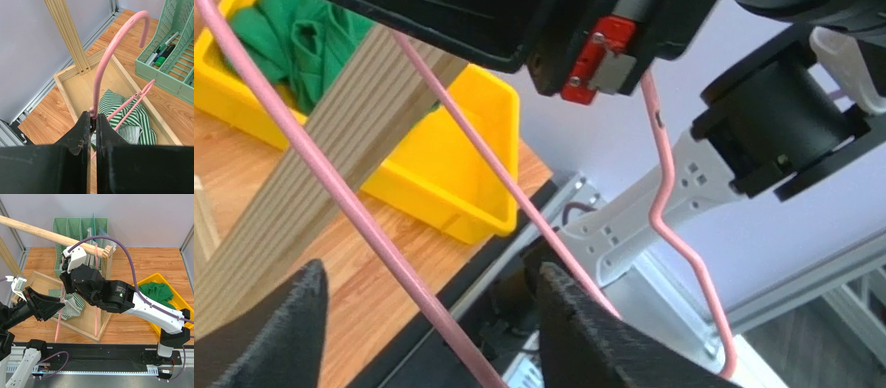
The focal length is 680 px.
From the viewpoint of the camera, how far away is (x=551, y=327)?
0.125m

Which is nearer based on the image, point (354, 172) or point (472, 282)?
point (354, 172)

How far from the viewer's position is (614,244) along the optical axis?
0.582 meters

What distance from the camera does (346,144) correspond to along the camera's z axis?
333 mm

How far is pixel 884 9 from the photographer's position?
0.157 m

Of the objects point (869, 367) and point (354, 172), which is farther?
point (869, 367)

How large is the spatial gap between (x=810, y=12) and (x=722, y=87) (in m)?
0.315

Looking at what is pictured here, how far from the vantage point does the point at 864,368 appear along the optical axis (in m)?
3.035

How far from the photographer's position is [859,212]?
33.84 inches

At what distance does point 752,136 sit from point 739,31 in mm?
408

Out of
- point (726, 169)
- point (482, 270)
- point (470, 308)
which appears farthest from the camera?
point (482, 270)

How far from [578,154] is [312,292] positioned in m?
0.860

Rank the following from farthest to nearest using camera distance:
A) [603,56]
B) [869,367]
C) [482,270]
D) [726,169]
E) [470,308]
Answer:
[869,367], [482,270], [470,308], [726,169], [603,56]

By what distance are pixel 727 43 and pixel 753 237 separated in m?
0.255

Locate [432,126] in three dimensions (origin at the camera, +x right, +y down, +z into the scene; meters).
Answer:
(-0.137, -0.084, 0.829)

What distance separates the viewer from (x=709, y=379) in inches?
3.60

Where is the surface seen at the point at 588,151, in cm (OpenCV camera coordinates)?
(6.2, -6.0, 96.6)

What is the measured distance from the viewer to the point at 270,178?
0.379 meters

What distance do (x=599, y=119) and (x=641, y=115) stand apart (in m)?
0.057

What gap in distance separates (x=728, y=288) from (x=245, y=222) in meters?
0.721

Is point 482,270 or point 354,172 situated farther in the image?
point 482,270

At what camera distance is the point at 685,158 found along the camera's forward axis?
501mm

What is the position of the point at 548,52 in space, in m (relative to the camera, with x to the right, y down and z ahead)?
(0.001, -0.029, 0.138)
